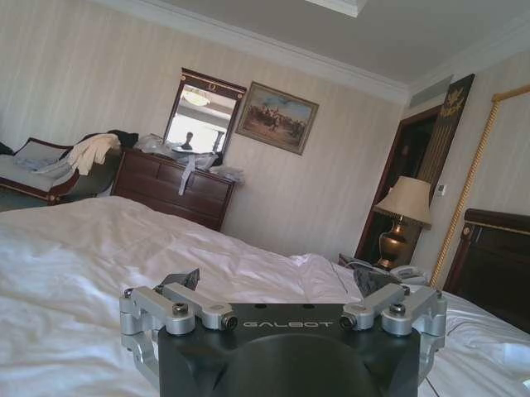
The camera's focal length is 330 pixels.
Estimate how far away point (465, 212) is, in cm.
202.2
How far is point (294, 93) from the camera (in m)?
3.727
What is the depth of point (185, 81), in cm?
363.1
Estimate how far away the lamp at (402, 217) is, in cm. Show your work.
True span ≈ 57.1 cm
Endpoints: (402, 176), (402, 251)
Span in the image = 251 - 176 = 75 px
Distance = focal length · true span / span in the image = 330 · 57.1 / 75 = 251.2 cm
